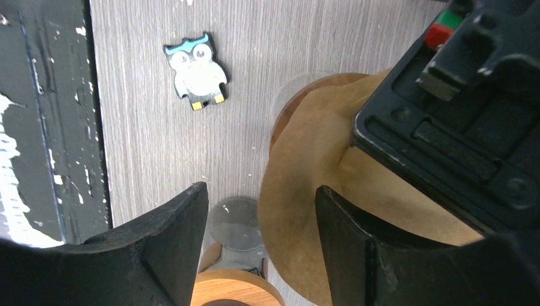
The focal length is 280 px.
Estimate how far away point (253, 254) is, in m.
0.364
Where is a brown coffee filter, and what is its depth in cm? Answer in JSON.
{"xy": [314, 160], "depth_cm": 14.0}
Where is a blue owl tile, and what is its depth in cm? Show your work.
Position in the image: (201, 76)
Edges: (187, 39), (208, 103)
Size in the image = √((208 − 187)² + (103 − 39)²) = 67 px
True size ≈ 6.5 cm
Distance = focal length × true size / size in the image = 280 × 6.5 / 67 = 27.2 cm
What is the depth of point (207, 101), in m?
0.288
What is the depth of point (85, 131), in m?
0.315
